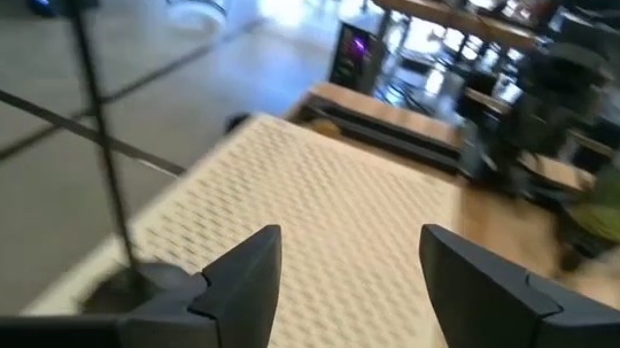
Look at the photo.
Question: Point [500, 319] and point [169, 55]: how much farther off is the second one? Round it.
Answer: ~8 feet

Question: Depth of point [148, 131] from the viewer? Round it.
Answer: ~6 feet

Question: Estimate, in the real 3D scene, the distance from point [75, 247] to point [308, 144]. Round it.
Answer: ~4 feet

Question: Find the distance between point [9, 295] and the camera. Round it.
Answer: ~4 feet

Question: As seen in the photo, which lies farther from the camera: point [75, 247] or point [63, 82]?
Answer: point [63, 82]

